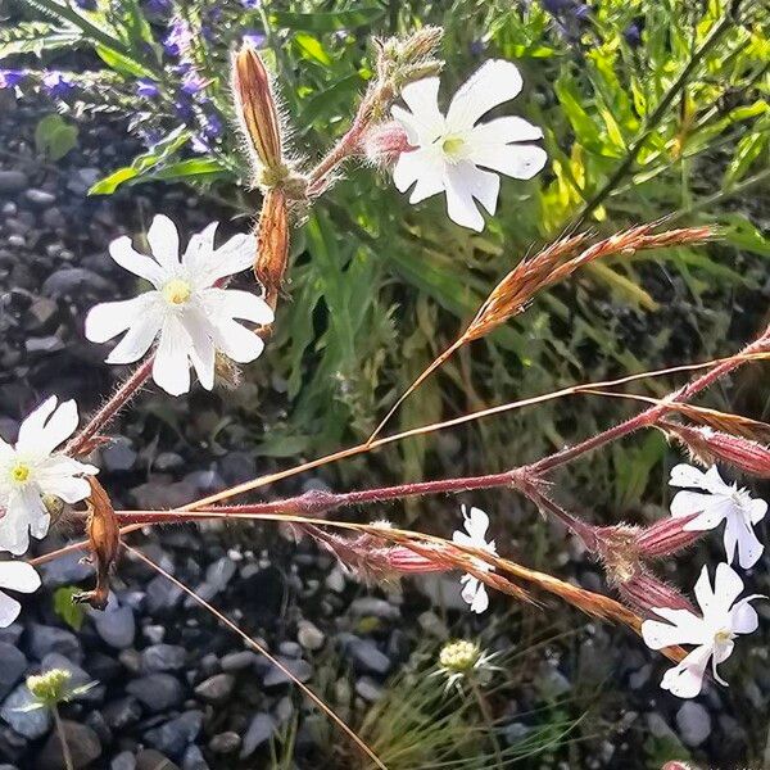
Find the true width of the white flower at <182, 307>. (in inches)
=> Approx. 1.0 inches
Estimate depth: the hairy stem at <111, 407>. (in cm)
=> Approx. 26.5 centimetres
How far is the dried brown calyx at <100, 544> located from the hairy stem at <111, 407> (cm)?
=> Approx. 2.4 centimetres
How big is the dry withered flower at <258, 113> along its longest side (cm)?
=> Approx. 2.0 centimetres
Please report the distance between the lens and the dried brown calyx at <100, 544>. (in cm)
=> Approx. 25.0 centimetres
